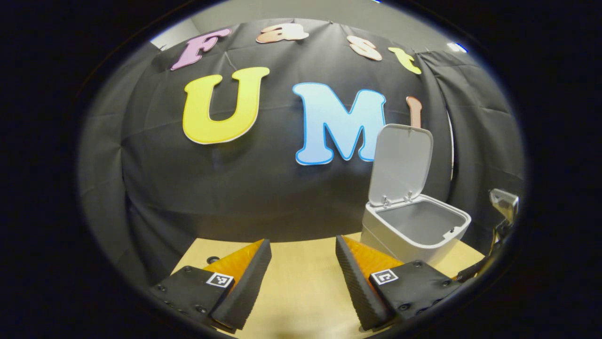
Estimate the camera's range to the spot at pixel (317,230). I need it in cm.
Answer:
about 54.2 cm
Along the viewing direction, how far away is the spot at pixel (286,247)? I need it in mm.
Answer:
about 512 mm
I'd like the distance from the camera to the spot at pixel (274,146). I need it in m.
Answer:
about 0.454 m
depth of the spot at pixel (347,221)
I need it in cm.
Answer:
about 54.9 cm
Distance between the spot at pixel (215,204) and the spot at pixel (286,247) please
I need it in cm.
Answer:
about 32.8 cm
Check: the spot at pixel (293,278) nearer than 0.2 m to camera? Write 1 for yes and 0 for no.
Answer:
0
